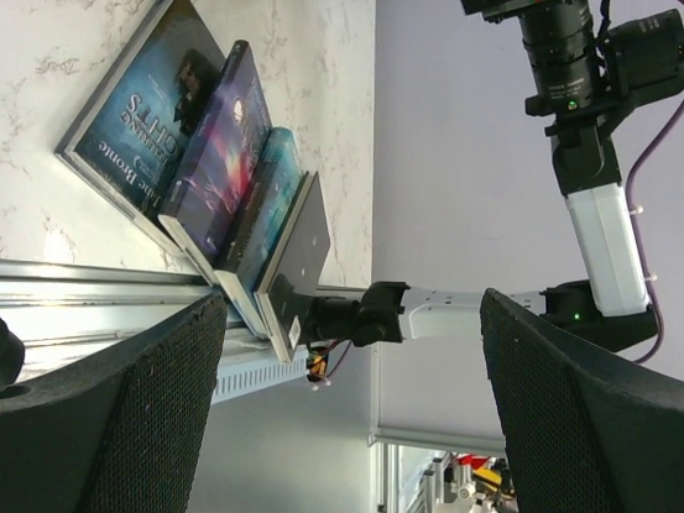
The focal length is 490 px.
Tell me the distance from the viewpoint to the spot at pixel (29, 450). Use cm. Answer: 6.4 centimetres
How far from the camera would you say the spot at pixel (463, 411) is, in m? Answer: 0.951 metres
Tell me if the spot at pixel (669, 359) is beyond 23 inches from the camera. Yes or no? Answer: yes
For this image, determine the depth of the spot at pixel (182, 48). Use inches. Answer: 18.4 inches
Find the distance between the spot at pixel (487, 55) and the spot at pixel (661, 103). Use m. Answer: 0.343 metres
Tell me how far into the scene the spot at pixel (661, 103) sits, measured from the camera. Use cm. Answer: 84.7 centimetres
